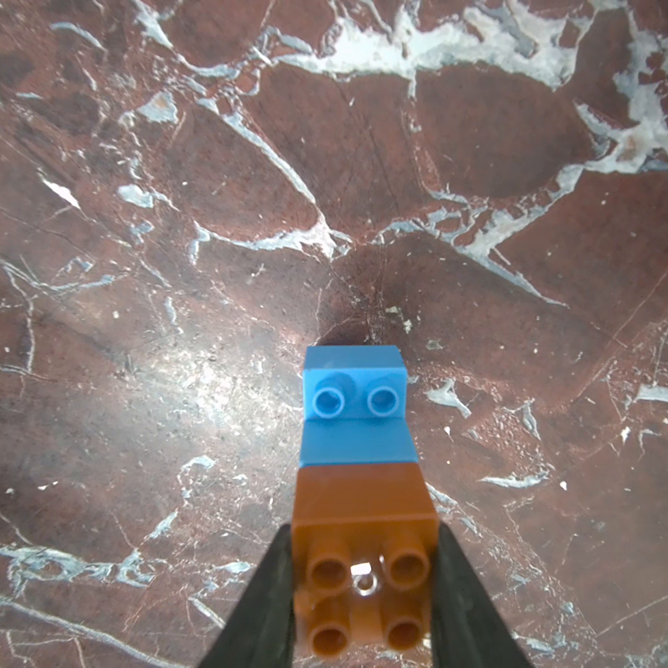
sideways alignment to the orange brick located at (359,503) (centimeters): left: 0.1
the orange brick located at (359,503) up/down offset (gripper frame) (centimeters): up: 1.9
